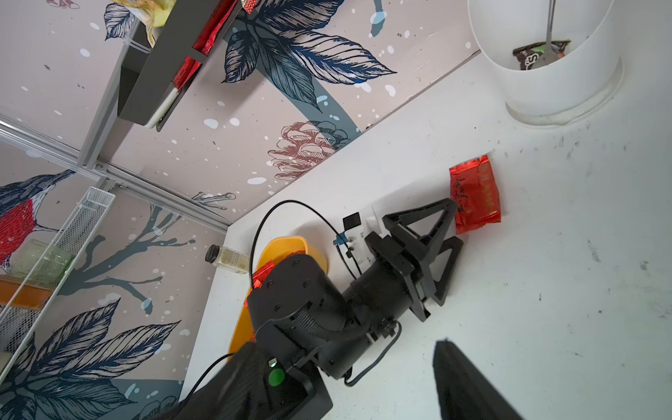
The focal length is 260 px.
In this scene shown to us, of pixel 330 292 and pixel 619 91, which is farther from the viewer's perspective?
pixel 619 91

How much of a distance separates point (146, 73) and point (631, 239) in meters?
0.60

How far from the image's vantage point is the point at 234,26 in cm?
50.2

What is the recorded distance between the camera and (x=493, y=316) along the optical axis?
28.2 centimetres

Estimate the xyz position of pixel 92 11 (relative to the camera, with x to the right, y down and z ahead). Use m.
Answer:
(-0.441, -0.336, 0.481)

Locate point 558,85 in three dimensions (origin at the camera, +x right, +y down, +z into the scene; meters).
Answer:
(0.234, -0.121, 0.260)

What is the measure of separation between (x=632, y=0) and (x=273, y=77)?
578 millimetres

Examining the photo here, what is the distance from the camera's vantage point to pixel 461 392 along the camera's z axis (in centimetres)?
7.5

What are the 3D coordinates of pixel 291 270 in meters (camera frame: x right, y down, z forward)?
(-0.038, 0.048, 0.225)

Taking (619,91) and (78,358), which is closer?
(619,91)

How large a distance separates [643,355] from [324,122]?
615mm

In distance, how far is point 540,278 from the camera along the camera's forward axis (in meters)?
0.27

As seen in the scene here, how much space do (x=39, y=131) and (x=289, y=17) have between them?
2.333ft

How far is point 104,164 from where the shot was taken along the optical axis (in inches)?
30.23

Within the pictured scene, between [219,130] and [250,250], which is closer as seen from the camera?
[219,130]

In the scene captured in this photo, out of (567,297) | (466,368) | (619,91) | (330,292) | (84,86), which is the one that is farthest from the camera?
(84,86)

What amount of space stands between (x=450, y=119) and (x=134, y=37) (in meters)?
0.56

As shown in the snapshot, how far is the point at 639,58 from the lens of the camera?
0.913 ft

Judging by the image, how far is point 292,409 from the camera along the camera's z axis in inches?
8.82

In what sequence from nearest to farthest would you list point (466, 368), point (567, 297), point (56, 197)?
point (466, 368)
point (567, 297)
point (56, 197)

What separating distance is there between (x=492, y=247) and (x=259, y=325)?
27.5 centimetres

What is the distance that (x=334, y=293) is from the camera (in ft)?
0.73

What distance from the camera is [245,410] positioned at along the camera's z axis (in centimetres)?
9.1
